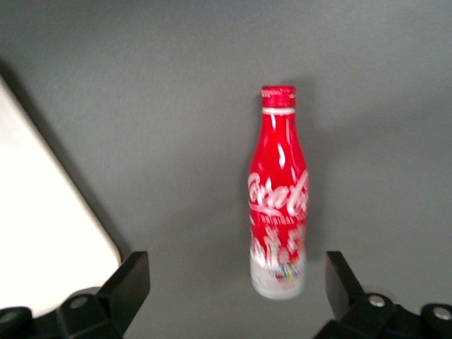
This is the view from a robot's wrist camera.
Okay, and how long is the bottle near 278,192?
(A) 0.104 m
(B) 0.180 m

B

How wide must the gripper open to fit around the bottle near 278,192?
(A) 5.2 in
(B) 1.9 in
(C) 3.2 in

B

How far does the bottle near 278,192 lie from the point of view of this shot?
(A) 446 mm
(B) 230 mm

B

